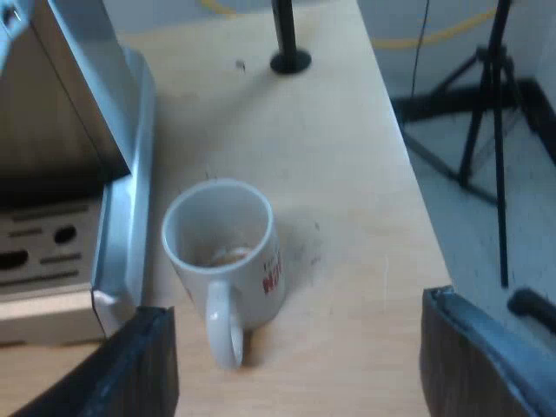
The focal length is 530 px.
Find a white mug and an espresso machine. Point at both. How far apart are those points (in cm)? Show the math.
White mug: pixel (219, 229), depth ≈ 44.3 cm
Espresso machine: pixel (78, 90), depth ≈ 41.4 cm
Gap in the image plane ≈ 15.1 cm
Depth gap = 44.3 - 41.4 = 2.9 cm
Straight-line distance = sqrt(gap in the image plane^2 + depth gap^2) = sqrt(15.1^2 + 2.9^2) = 15.4 cm
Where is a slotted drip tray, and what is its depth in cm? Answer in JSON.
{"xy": [47, 241], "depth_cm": 44.1}
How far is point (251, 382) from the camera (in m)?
0.412
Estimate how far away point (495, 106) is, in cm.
121.7
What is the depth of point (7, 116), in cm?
42.1
